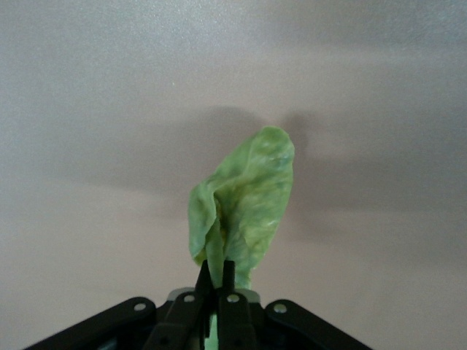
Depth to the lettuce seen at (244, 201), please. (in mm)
around 152 millimeters

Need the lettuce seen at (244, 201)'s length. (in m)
around 0.081 meters

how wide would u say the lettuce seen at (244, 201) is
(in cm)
around 4.9 centimeters

